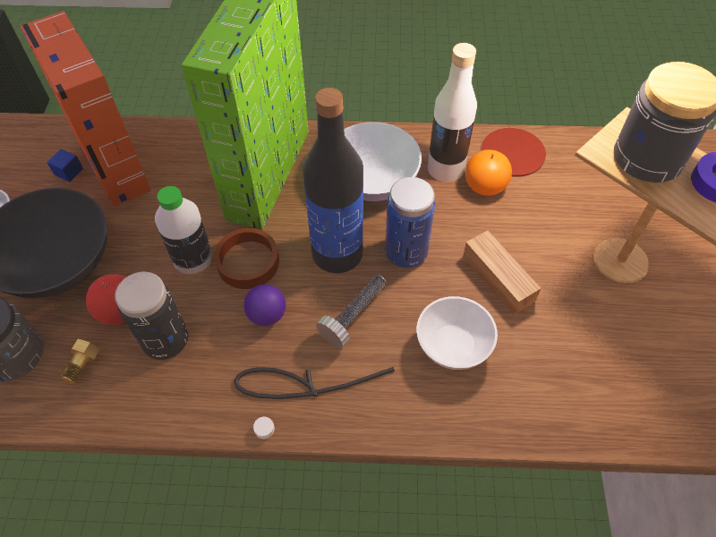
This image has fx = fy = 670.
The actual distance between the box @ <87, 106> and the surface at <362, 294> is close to 442 millimeters.
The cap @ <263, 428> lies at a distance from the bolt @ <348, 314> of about 184 millimeters.
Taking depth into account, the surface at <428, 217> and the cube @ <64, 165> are 580 millimeters apart.
